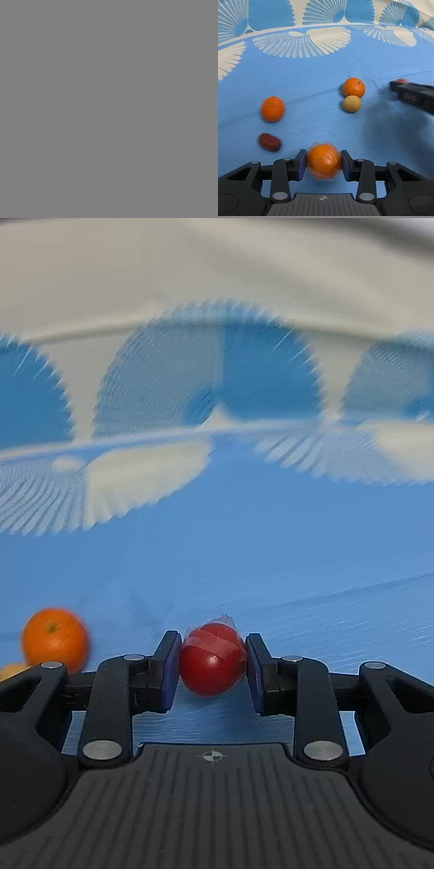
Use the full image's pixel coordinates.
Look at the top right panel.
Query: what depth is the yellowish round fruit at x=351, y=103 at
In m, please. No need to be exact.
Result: approx. 0.22 metres
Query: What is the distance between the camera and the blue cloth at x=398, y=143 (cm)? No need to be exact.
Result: approx. 19 centimetres
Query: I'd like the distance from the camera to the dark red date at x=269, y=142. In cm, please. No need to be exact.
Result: approx. 18 centimetres
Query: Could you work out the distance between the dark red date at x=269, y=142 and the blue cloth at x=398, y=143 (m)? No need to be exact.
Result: approx. 0.18 metres
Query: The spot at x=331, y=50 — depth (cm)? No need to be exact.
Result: approx. 33 centimetres
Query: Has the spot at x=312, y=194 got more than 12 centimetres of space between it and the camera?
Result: no
